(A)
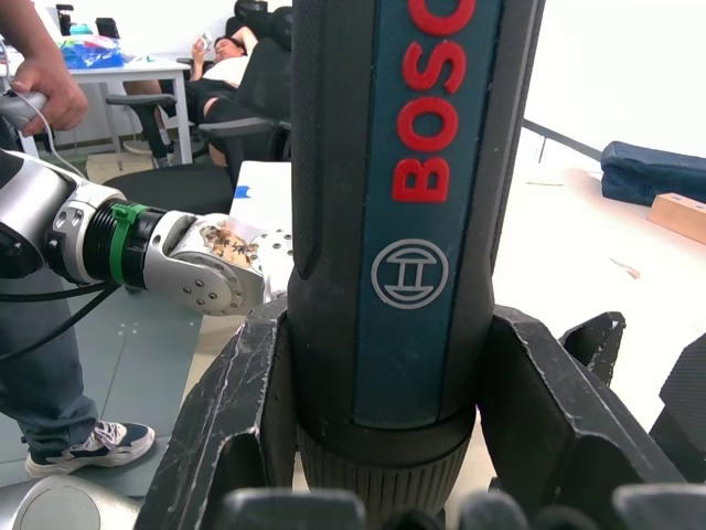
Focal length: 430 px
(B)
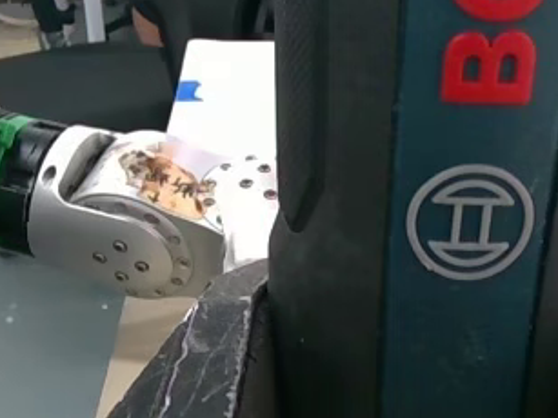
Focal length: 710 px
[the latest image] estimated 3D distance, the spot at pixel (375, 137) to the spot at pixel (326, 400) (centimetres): 3
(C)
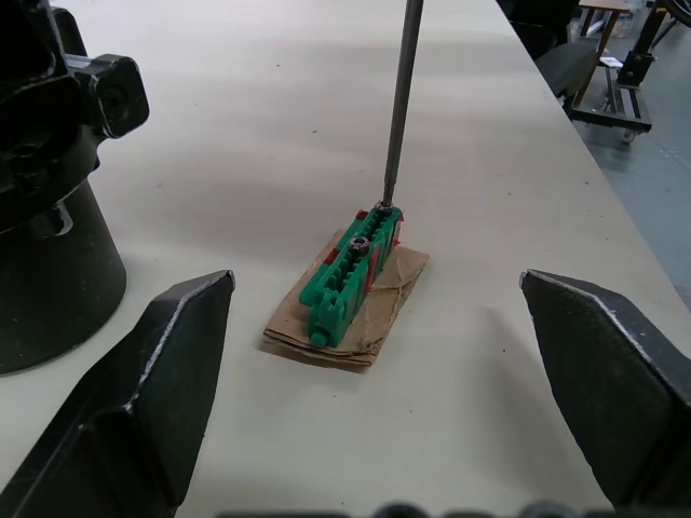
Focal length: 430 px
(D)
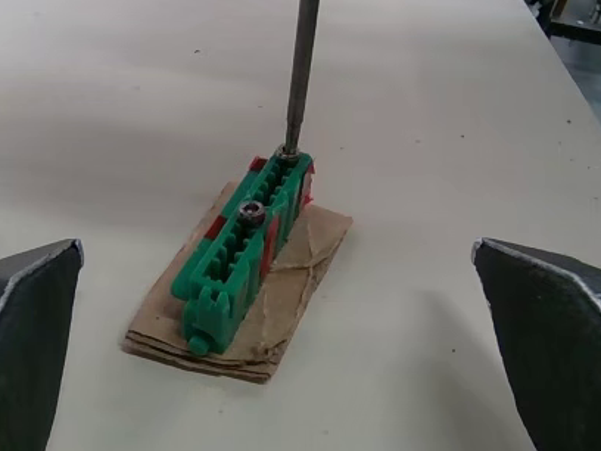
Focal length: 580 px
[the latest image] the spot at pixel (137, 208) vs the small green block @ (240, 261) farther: spot at pixel (137, 208)
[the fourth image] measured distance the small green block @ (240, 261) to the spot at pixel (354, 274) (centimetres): 3
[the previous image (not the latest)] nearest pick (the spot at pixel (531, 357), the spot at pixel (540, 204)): spot at pixel (531, 357)
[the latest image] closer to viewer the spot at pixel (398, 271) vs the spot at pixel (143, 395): spot at pixel (143, 395)
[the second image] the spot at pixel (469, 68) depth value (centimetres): 6
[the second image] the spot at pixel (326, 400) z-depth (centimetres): 8
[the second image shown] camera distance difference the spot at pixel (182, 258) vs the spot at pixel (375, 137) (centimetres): 22
